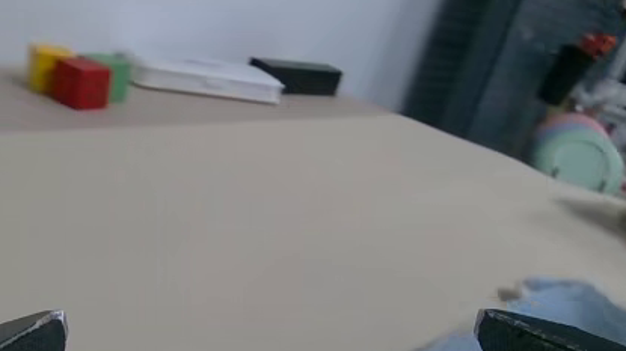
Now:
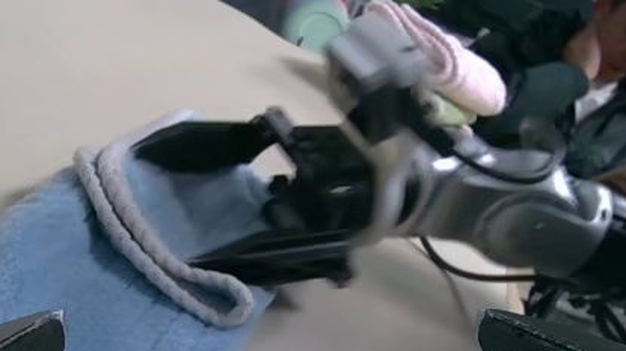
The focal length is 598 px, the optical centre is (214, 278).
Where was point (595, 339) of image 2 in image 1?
on the gripper
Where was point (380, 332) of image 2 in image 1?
out of view
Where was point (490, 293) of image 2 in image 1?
out of view
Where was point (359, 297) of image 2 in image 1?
out of view
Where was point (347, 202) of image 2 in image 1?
out of view
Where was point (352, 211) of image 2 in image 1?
out of view
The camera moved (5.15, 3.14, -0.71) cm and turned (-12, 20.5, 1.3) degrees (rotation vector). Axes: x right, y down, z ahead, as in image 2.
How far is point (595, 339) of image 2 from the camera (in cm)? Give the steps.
In image 1: it moves with the camera, so can't triangulate
Depth by eye ≈ 7.9 cm
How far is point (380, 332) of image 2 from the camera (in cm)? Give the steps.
In image 1: out of view, so can't triangulate
Depth by eye ≈ 30.8 cm
